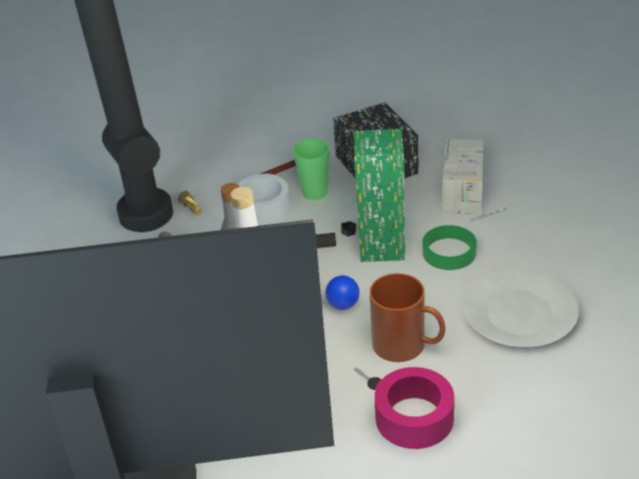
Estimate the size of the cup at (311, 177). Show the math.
True size ≈ 11.0 cm
Endpoints: (311, 139), (311, 199)
Size in the image = 199 − 139 = 60 px
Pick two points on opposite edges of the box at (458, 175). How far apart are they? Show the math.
True size ≈ 6.6 cm
Endpoints: (443, 175), (481, 177)
Size in the image = √((481 − 443)² + (177 − 175)²) = 38 px
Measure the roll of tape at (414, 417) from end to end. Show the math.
True size ≈ 12.2 cm
Endpoints: (414, 366), (414, 448)
Size in the image = 448 − 366 = 82 px
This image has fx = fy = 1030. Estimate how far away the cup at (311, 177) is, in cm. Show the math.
Distance = focal length × true size / size in the image = 1030 × 11.0 / 60 = 188.8 cm
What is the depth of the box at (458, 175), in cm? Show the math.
Distance = focal length × true size / size in the image = 1030 × 6.6 / 38 = 178.9 cm
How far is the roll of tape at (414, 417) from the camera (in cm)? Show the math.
Distance = focal length × true size / size in the image = 1030 × 12.2 / 82 = 153.2 cm
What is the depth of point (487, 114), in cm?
210.6
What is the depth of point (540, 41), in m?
2.323
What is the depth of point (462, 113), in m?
2.115
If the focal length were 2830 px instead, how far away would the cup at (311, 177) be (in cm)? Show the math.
Distance = focal length × true size / size in the image = 2830 × 11.0 / 60 = 518.8 cm
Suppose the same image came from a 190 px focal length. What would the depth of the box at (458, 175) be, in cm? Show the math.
Distance = focal length × true size / size in the image = 190 × 6.6 / 38 = 33.0 cm
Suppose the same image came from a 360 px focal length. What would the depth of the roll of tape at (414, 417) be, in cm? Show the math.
Distance = focal length × true size / size in the image = 360 × 12.2 / 82 = 53.6 cm
